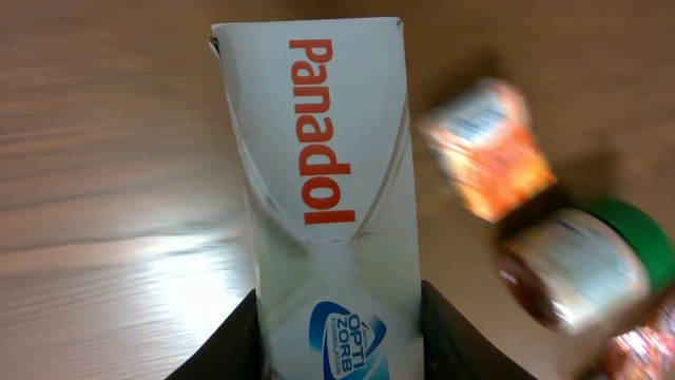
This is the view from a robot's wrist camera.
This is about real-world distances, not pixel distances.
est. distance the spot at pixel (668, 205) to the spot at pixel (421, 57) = 28 cm
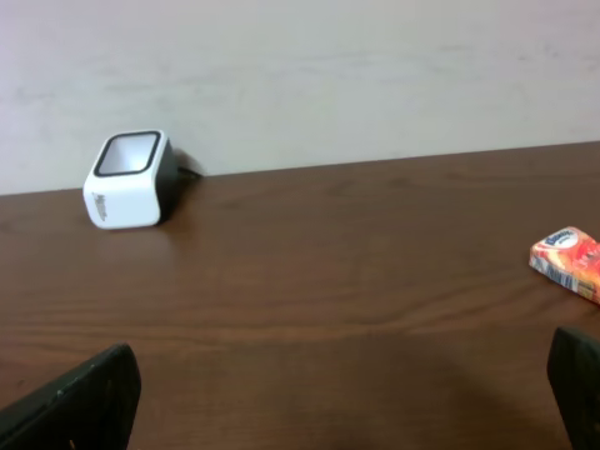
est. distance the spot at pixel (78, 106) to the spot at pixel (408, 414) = 58 cm
